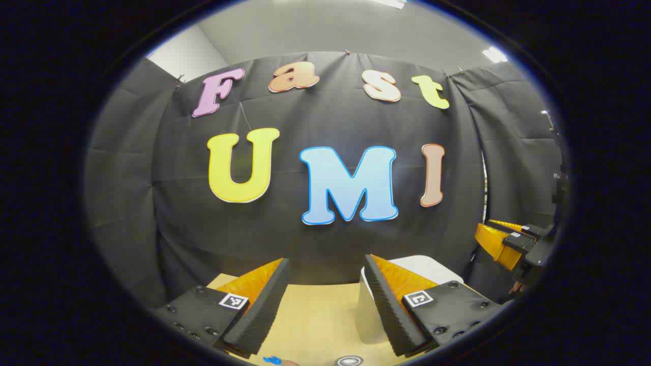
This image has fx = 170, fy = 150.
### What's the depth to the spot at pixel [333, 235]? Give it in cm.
approximately 58.3 cm

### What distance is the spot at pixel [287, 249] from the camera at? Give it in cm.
approximately 57.8 cm

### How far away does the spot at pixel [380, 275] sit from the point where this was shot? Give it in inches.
approximately 3.8 in

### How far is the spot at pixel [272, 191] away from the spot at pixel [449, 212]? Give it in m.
approximately 0.734 m

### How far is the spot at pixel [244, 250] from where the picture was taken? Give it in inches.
approximately 22.5 in

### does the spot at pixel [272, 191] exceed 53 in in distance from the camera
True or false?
false

